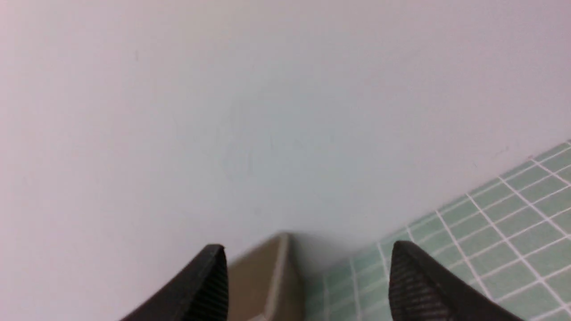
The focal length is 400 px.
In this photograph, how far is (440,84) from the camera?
0.538 metres

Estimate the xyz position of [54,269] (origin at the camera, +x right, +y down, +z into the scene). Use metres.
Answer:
(-0.370, 0.158, 0.629)

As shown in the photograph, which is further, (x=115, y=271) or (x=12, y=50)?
(x=115, y=271)

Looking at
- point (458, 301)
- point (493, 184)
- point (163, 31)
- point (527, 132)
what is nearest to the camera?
point (458, 301)

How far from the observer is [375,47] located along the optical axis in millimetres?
527

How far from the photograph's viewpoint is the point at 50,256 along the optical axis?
621 mm

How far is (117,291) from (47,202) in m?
0.174

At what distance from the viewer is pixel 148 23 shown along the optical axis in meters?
0.508

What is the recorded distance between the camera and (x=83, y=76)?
20.87 inches

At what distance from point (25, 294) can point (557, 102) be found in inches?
32.79

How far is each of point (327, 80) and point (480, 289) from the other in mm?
312

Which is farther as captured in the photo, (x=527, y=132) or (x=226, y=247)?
(x=226, y=247)

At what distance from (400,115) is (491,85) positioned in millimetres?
121

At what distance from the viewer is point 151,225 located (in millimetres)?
608

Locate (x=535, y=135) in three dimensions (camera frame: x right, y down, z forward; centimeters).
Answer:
(32.8, -4.4, 55.1)

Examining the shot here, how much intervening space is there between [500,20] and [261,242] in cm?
44.1

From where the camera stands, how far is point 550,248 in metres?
0.424

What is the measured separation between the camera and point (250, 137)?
0.565 meters

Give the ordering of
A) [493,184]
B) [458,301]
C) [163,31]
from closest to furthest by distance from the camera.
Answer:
1. [458,301]
2. [163,31]
3. [493,184]

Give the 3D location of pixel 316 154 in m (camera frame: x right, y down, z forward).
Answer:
(0.031, -0.020, 0.573)

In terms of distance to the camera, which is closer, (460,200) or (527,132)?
(527,132)

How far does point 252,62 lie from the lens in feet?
1.721

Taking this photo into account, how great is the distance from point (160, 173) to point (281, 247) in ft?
0.668
